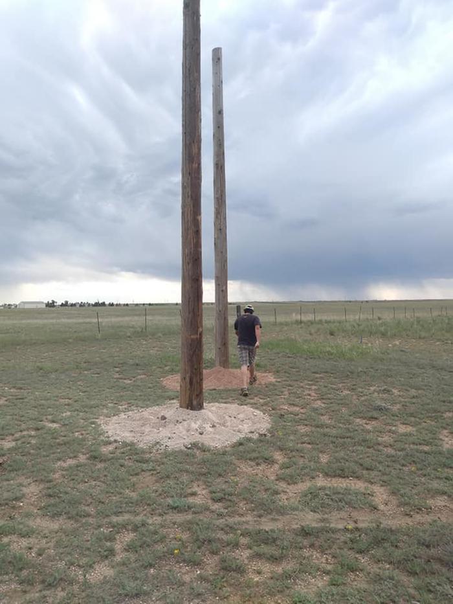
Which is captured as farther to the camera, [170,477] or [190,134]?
[190,134]

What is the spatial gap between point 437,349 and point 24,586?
17199 mm

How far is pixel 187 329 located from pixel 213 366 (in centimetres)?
636

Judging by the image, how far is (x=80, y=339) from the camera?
66.3 feet

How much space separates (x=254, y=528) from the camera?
3.72 meters

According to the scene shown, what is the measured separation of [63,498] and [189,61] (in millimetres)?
6411

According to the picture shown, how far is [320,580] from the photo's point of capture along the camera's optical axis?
300cm

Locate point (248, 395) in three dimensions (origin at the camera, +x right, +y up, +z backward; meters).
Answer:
(0.48, -2.03, -9.13)

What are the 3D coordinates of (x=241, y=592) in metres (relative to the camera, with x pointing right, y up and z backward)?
(0.10, -1.99, -2.90)

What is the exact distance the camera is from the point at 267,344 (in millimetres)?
17547

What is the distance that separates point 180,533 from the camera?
3646 mm

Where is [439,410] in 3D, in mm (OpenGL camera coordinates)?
(3943, -2004, -7824)

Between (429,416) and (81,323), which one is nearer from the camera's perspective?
(429,416)

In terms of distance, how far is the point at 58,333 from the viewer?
976 inches

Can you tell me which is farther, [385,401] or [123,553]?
[385,401]

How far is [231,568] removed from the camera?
10.3 feet

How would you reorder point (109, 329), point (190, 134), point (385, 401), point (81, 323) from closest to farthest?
point (190, 134), point (385, 401), point (109, 329), point (81, 323)

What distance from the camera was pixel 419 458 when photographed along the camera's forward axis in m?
5.48

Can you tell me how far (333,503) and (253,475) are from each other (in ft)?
3.46

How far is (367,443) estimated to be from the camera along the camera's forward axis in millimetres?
6082

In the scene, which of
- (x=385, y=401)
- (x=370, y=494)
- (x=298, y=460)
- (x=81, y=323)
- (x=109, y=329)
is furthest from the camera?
(x=81, y=323)

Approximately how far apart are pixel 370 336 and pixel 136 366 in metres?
13.4

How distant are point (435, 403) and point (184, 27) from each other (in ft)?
26.7
